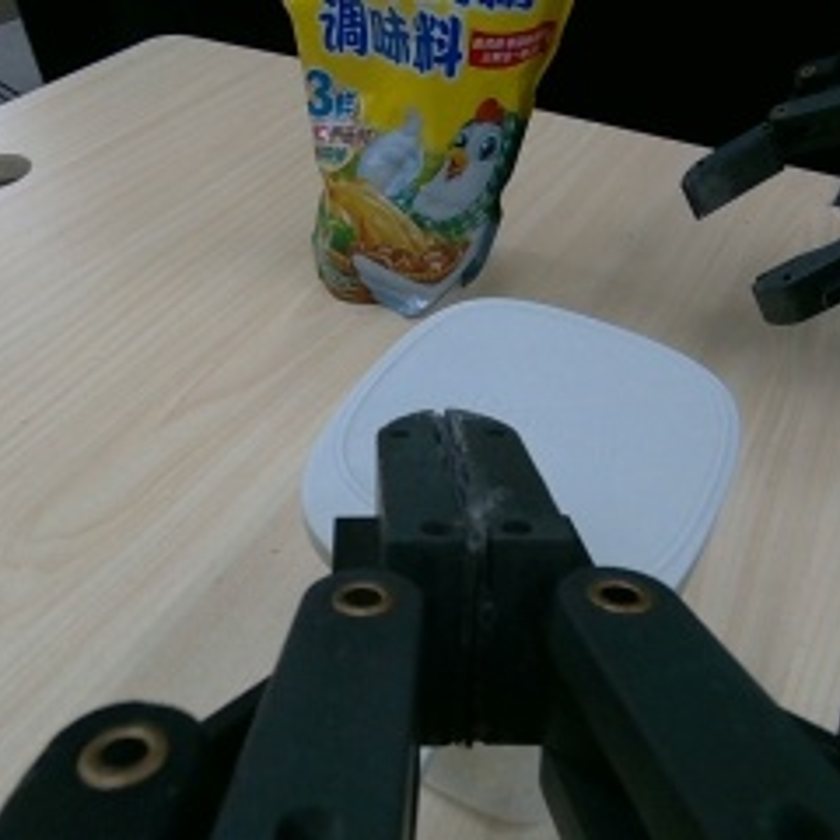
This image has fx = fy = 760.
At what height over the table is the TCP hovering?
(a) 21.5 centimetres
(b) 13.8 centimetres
(b) 13.8 centimetres
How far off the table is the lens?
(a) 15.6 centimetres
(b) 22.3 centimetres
(b) 22.3 centimetres
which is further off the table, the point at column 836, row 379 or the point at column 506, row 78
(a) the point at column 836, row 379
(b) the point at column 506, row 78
(b) the point at column 506, row 78
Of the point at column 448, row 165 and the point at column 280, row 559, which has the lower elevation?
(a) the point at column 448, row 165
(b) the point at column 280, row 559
(b) the point at column 280, row 559
